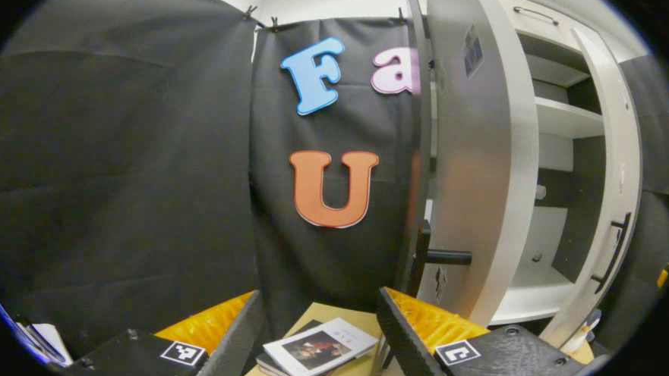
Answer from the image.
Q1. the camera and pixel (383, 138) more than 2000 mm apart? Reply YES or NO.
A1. NO

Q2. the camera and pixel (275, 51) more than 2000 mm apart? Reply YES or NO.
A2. NO

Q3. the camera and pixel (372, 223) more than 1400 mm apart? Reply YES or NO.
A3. NO

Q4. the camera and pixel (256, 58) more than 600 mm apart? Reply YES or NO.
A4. YES

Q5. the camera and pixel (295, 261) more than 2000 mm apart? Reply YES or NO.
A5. NO

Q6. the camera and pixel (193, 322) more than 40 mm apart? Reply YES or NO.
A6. YES

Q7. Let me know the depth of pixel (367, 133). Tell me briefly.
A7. Along the camera's viewing axis, pixel (367, 133) is 825 mm out.

